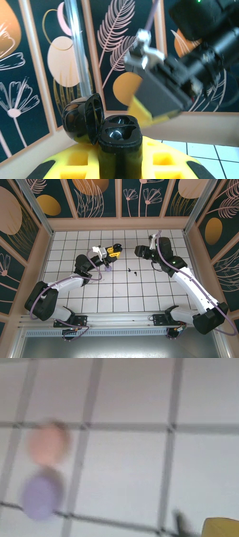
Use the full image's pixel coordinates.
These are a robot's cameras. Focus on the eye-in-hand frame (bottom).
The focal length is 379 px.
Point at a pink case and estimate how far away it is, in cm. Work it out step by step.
Location: (50, 440)
Edge pixels: (49, 421), (49, 466)
Size in pixels = 466 - 421 = 45 px
Physical size ~ 5.2 cm
Distance = focal length * physical size / size in pixels = 379 * 5.2 / 45 = 43.8 cm
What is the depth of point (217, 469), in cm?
34.2
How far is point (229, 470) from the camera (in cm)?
33.6
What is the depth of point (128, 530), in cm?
36.1
